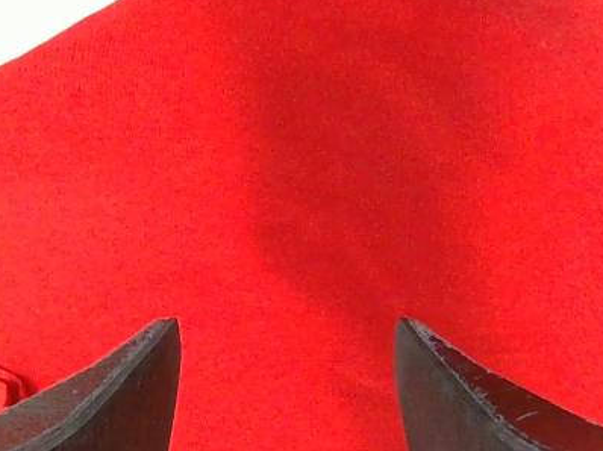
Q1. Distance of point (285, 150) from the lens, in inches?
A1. around 9.9 in

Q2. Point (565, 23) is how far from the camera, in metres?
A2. around 0.193 m

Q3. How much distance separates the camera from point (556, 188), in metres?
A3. around 0.209 m

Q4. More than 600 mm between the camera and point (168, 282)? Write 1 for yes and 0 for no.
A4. 0

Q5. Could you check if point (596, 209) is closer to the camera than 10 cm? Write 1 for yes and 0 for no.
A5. 0

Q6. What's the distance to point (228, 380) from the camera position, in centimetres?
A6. around 30.2 cm

